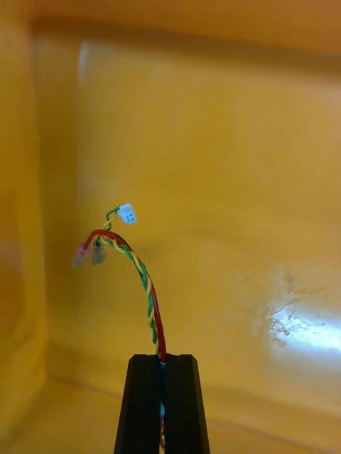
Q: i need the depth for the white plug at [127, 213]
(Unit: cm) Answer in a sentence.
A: From the viewpoint of this photo, the white plug at [127, 213] is 17.2cm away.
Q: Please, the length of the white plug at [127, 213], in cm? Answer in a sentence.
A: The actual length of the white plug at [127, 213] is close to 1.3cm.
